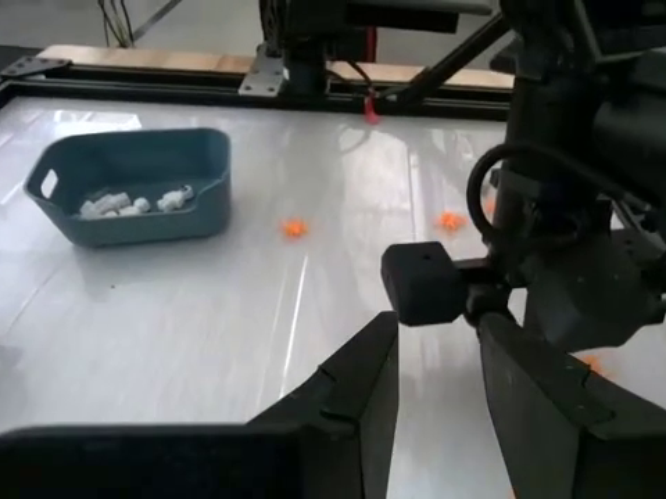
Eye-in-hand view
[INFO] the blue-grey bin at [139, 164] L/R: Left.
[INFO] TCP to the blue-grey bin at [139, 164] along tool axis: 34.5 centimetres.
